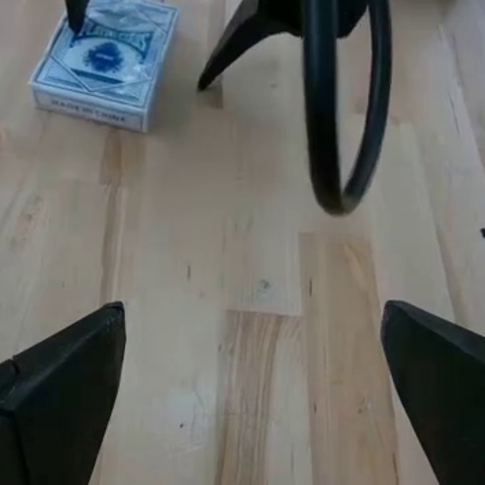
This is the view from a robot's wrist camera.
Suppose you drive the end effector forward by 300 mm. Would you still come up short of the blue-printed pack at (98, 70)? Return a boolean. false
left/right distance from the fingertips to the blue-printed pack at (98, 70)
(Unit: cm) From here, 7.7 cm to the left.
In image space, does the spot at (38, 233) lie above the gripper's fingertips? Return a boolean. True.
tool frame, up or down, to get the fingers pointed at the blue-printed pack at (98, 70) It's up in the gripper's frame.
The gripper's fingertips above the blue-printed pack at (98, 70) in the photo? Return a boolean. False.
